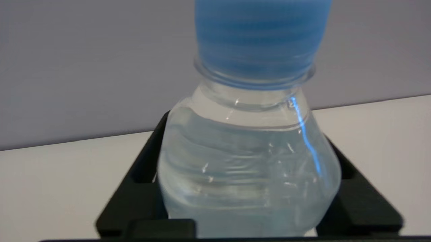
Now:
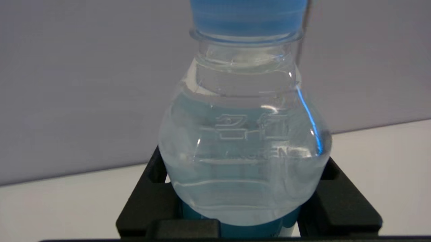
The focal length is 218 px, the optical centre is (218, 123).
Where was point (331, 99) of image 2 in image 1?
[323, 65]
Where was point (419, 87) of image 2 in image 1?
[419, 56]
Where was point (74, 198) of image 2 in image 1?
[23, 171]
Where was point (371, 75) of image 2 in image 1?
[369, 39]
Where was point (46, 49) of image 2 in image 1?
out of view
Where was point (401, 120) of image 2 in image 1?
[396, 94]
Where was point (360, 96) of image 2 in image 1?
[355, 63]
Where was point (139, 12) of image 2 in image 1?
out of view
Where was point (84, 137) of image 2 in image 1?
[33, 100]
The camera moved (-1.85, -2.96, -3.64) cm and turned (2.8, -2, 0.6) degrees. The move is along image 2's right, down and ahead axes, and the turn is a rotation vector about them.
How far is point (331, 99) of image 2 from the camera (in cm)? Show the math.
Match in image 1: (323, 65)
Lens distortion: small
Corrected for the turn = (323, 65) rotated by (-2.8, 2, -0.6) degrees = (331, 74)
Disparity in y = 74 - 99 = -25 px
Pixels from centre = 74 - 123 = -49 px
Depth = (focal length · move down - pixels from centre · move ahead) / disparity = (218 · (-2.96) - (-49) · (-3.64)) / (-25) = (-645.28 - 178.36) / (-25) = -823.64 / (-25) = 32.9 cm
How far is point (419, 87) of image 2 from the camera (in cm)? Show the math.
Match in image 1: (419, 56)
Lens distortion: small
Corrected for the turn = (419, 56) rotated by (-2.8, 2, -0.6) degrees = (430, 63)
Disparity in y = 63 - 87 = -24 px
Pixels from centre = 63 - 123 = -60 px
Depth = (focal length · move down - pixels from centre · move ahead) / disparity = (218 · (-2.96) - (-60) · (-3.64)) / (-24) = (-645.28 - 218.4) / (-24) = -863.68 / (-24) = 36.0 cm
